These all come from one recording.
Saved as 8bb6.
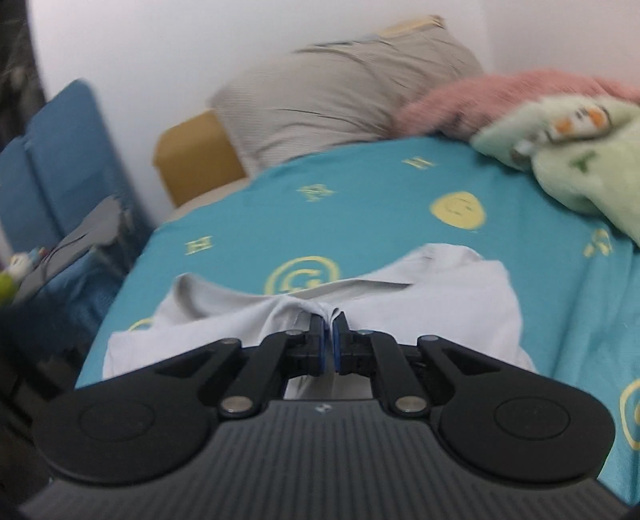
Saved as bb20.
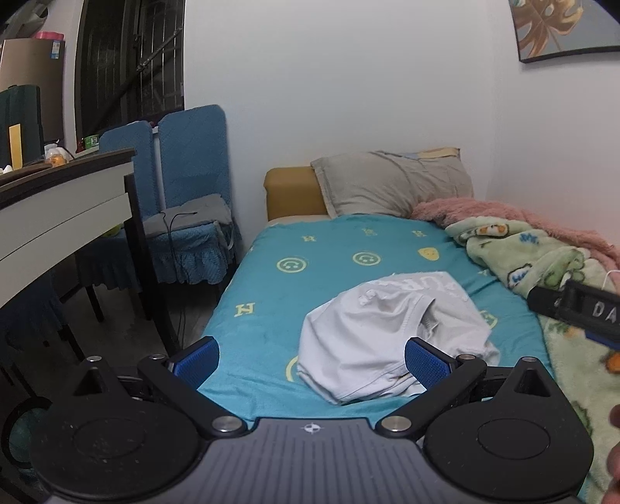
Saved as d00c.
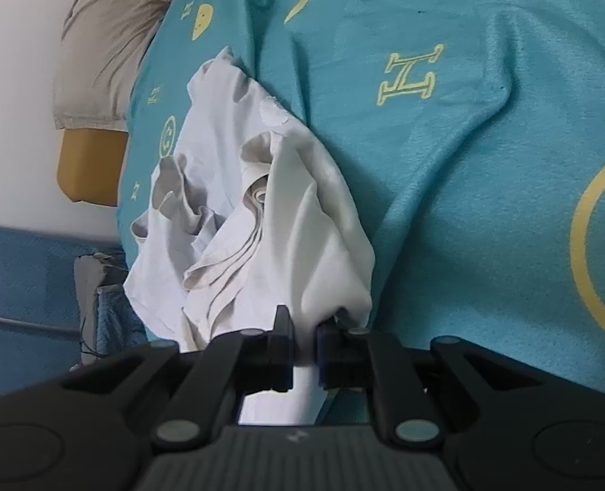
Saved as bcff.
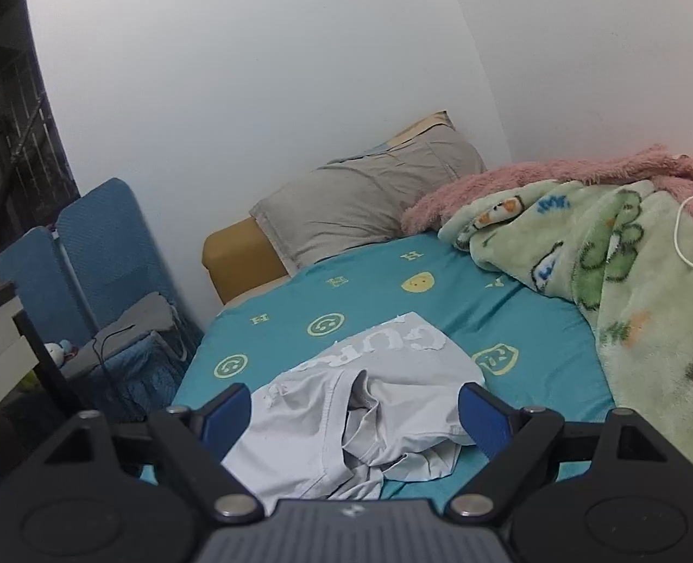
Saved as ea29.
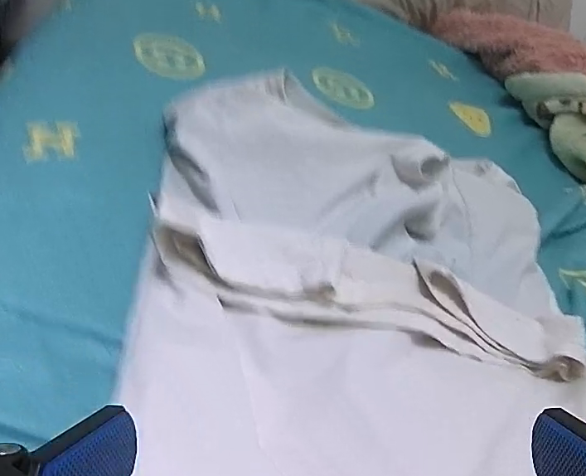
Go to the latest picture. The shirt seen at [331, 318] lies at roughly 35.6 cm from the camera.
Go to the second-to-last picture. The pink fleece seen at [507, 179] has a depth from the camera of 74.8 cm.
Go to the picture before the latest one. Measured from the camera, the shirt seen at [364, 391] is 44.8 cm away.
